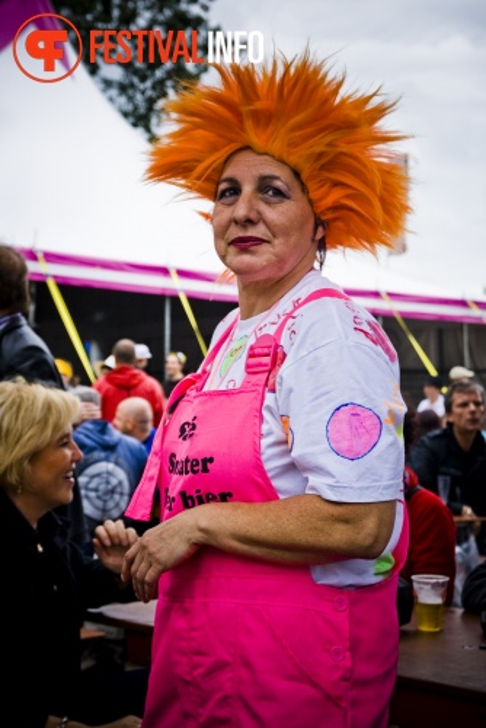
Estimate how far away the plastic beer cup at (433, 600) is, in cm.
270.1
